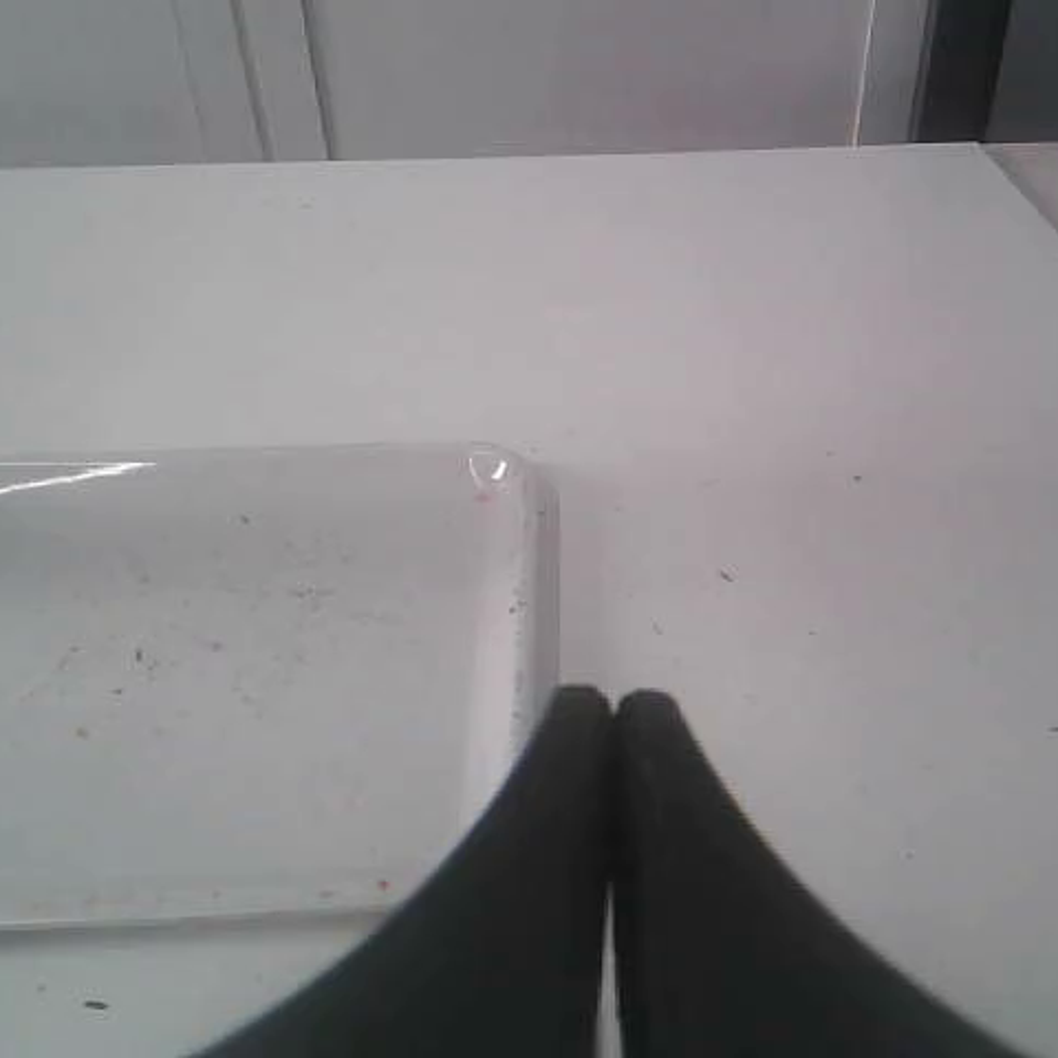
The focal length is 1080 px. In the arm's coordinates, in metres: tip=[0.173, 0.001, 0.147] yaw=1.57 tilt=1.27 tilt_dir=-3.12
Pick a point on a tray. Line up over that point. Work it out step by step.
Tray: pixel (530, 574)
Where the gripper would land: below the image
Error right in the image ≈ -0.034 m
Error up in the image ≈ 0.196 m
Image right, in the arm's axes = (cos(yaw), sin(yaw)) = (cos(1.57), sin(1.57)) = (0.001, 1.000)
Image up, in the arm's axes = (-sin(yaw), cos(yaw)) = (-1.000, 0.001)
Move = error right × image right + error up × image up = -0.034 × (0.001, 1.000) + 0.196 × (-1.000, 0.001) = (-0.196, -0.034) m
Goal = tip + move = (0.173, 0.001) + (-0.196, -0.034) = (-0.023, -0.033) m
Distance to move = √((-0.196)² + (-0.034)²) = 0.199 m
Lined up already (within 0.02 m)? 0.199 ≥ 0.02, so no
